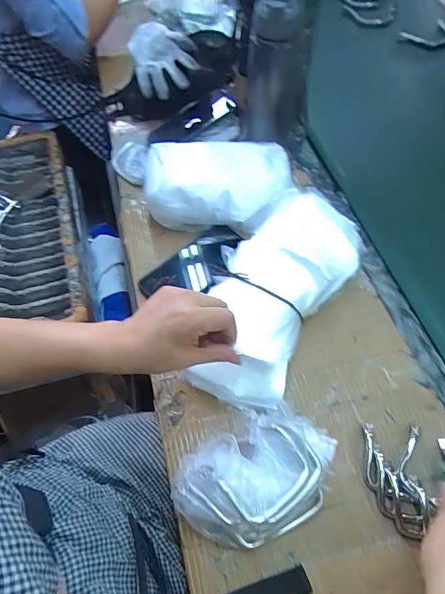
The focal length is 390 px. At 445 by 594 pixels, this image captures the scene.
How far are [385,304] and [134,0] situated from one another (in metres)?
1.054

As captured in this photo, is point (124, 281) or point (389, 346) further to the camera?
point (124, 281)

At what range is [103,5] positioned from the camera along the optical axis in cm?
99.5

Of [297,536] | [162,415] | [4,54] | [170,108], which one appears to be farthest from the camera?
[4,54]

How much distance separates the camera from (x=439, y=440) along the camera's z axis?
1.393ft

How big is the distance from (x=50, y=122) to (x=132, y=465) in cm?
85.6

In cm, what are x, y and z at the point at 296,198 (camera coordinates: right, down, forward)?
(9.7, -12.6, 53.1)

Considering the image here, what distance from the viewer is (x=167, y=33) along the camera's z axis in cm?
72.9

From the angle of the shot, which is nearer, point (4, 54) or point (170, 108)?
point (170, 108)

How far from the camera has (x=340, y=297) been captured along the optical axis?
532 millimetres

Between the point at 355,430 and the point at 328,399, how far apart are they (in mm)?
45

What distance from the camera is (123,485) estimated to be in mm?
450

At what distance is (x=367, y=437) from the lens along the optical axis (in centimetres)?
42.8

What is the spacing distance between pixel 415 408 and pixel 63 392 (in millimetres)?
988

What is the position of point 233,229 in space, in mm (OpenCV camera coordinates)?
(16, -96, 602)

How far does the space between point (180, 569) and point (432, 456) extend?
1.015 ft

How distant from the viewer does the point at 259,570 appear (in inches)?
14.22

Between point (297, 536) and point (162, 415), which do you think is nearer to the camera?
point (297, 536)

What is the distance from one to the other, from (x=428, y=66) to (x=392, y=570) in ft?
3.178

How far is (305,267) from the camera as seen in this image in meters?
0.486

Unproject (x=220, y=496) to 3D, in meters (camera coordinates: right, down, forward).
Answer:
(-0.002, 0.180, 0.332)

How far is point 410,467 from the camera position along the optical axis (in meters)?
0.418

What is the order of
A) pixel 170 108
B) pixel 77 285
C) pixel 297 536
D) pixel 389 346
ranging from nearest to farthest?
pixel 297 536, pixel 389 346, pixel 77 285, pixel 170 108
